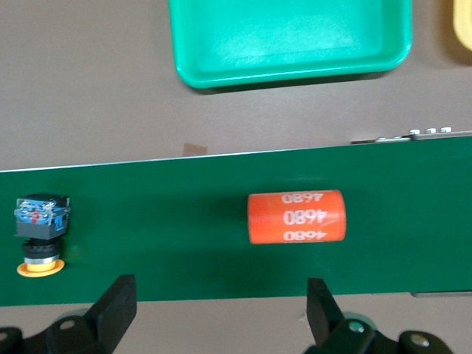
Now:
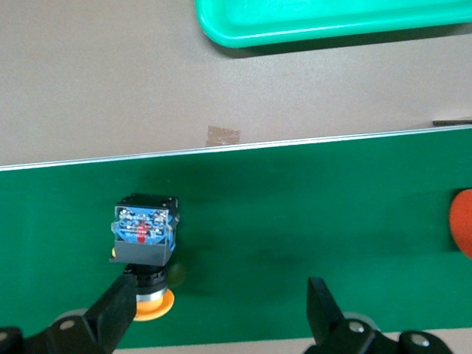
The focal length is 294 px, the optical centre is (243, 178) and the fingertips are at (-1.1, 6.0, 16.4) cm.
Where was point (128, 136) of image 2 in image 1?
[125, 149]
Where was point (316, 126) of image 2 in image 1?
[263, 143]
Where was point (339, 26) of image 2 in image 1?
[273, 75]
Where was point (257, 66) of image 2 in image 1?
[220, 100]
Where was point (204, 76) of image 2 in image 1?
[181, 108]
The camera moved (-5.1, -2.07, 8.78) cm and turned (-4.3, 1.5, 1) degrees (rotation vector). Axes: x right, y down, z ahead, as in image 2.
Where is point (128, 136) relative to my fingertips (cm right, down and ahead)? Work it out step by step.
Match in image 1: (125, 149)
Lens distortion: small
With the camera's turn undone = (125, 149) rotated by (4.3, -1.5, -1) degrees = (114, 128)
Parallax in x = 114 - 128 = -14 px
Pixels from centre = 114 - 243 = -129 px
Depth = (focal length * move right - pixels from centre * move ahead) / parallax = (294 * (-5.1) - (-129) * 8.78) / (-14) = (-1499.4 - (-1132.62)) / (-14) = -366.78 / (-14) = 26.2 cm
Right of the camera = (x - centre x) * depth / focal length = (128 - 243) * 26.2 / 294 = -10.2 cm
Down from the camera = (y - centre y) * depth / focal length = (136 - 178) * 26.2 / 294 = -3.7 cm
Offset = (right, down, depth) - fingertips = (-10.2, -3.7, 26.2) - (-1.1, 6.0, 16.4) = (-9.1, -9.7, 9.8) cm
Between the fingers? no
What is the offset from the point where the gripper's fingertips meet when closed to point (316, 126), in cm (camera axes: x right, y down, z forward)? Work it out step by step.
Match in image 1: (263, 143)
Lens distortion: small
With the camera's turn undone = (263, 143) rotated by (4.3, -1.5, -1) degrees = (255, 120)
Parallax in x = 255 - 316 = -61 px
Pixels from centre = 255 - 243 = 12 px
Depth = (focal length * move right - pixels from centre * move ahead) / parallax = (294 * (-5.1) - 12 * 8.78) / (-61) = (-1499.4 - 105.36) / (-61) = -1604.76 / (-61) = 26.3 cm
Right of the camera = (x - centre x) * depth / focal length = (316 - 243) * 26.3 / 294 = 6.5 cm
Down from the camera = (y - centre y) * depth / focal length = (126 - 178) * 26.3 / 294 = -4.7 cm
Offset = (right, down, depth) - fingertips = (6.5, -4.7, 26.3) - (-1.1, 6.0, 16.4) = (7.6, -10.7, 9.9) cm
Between the fingers? no
